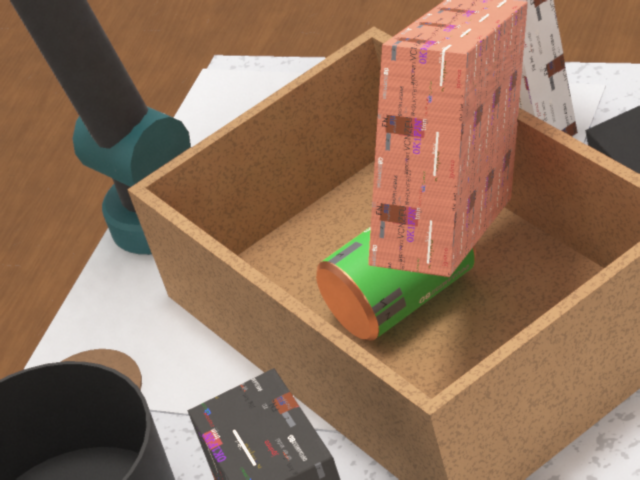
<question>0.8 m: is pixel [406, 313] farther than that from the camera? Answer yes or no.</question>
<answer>yes</answer>
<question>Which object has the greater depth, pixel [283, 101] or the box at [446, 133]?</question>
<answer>pixel [283, 101]</answer>
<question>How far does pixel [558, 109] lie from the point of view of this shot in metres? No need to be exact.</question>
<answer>1.7</answer>
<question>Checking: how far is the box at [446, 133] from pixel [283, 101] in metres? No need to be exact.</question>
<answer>0.3</answer>
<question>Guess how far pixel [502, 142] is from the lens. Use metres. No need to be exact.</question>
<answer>1.5</answer>
